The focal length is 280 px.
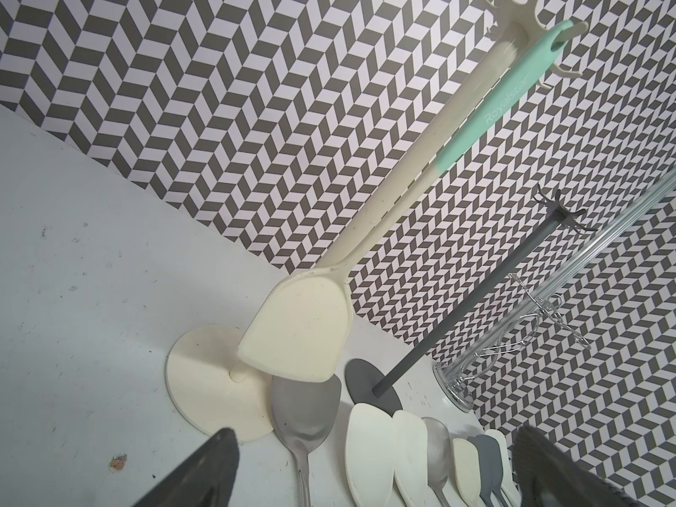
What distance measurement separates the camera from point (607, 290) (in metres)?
0.713

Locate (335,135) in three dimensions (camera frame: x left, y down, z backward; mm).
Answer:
(-1, -186, -500)

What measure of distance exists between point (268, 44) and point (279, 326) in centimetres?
38.4

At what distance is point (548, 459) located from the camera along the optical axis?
6.3 centimetres

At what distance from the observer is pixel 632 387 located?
0.587m

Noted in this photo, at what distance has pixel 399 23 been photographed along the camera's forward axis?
44.2 centimetres

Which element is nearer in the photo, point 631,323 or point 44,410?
point 44,410

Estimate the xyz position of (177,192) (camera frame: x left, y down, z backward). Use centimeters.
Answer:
(25.9, -9.0, -49.8)

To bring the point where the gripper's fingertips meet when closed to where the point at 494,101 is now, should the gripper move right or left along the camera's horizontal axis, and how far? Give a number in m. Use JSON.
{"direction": "right", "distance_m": 0.103}

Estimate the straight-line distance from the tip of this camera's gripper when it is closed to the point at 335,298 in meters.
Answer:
0.166

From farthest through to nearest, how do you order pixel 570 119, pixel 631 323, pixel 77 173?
pixel 631 323 > pixel 570 119 > pixel 77 173

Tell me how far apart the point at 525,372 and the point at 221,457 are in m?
0.948

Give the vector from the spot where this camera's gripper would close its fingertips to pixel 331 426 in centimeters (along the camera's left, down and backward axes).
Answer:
(1.6, 15.7, -27.2)

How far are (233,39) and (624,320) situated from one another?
3.286 ft

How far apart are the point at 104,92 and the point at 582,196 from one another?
976 millimetres

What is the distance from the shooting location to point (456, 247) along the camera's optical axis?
0.676 m

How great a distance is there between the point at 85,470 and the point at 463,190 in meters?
0.659

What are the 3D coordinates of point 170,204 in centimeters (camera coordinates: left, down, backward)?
(27.3, -7.2, -50.2)

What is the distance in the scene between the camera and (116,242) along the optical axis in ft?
1.217

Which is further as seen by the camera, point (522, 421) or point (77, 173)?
point (522, 421)

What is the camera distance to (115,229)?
38.4cm

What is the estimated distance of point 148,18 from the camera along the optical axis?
15.79 inches

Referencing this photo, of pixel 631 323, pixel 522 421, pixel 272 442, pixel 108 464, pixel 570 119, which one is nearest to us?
pixel 108 464

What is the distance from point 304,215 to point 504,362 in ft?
2.468

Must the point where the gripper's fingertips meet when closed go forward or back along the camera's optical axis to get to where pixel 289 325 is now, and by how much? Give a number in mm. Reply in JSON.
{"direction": "forward", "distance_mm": 155}

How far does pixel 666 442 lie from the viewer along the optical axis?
0.508 metres

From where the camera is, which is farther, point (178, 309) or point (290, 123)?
point (290, 123)
